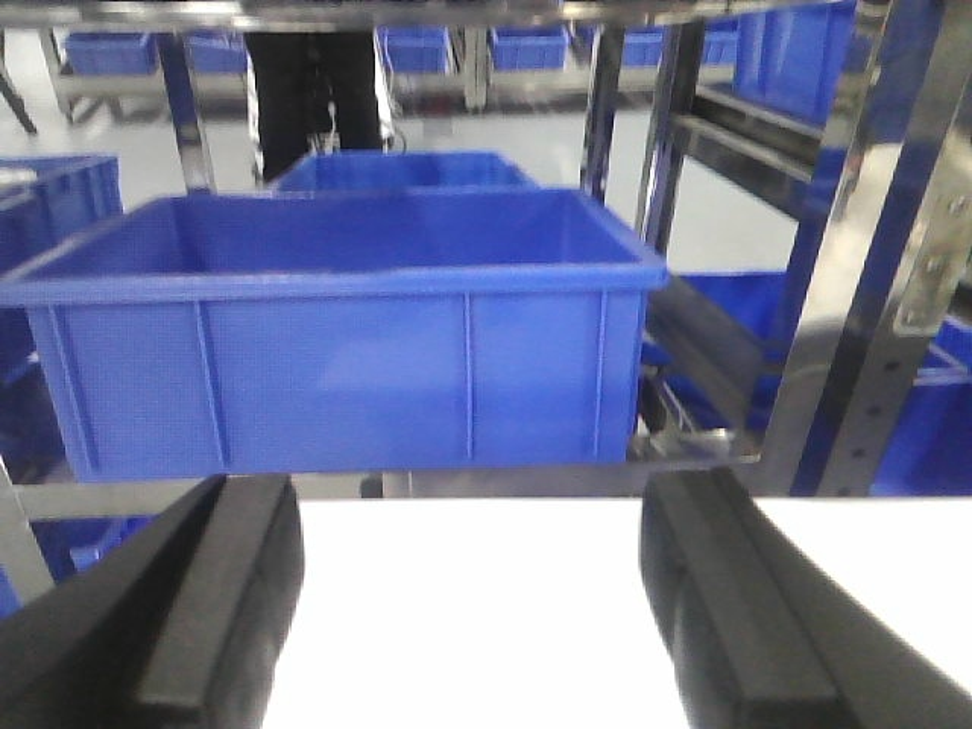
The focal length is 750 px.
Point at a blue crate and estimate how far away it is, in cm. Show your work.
Position in the image: (430, 327)
Edge pixels: (38, 341), (642, 321)
Span in pixels = √((642 - 38)² + (341 - 321)²) = 604 px
Real span ≈ 43.0 cm
Distance from the camera = focal length · real span / span in pixels = 750 · 43.0 / 604 = 53.4 cm
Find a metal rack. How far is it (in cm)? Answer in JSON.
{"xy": [875, 186], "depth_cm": 50.9}
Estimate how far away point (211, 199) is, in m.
0.80
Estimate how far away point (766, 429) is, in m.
0.61
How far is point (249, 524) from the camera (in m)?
0.10
